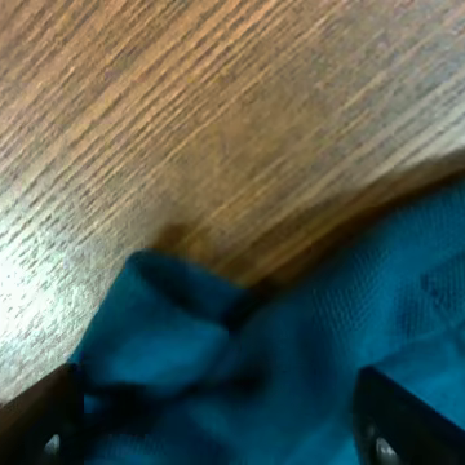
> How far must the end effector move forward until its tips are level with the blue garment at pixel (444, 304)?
0.7 cm from the fingertips.
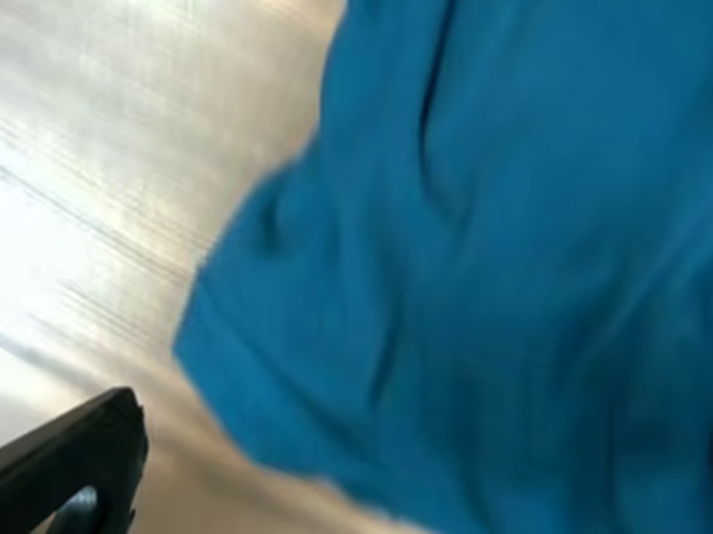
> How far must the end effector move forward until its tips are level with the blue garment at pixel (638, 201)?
24.0 cm from the fingertips.
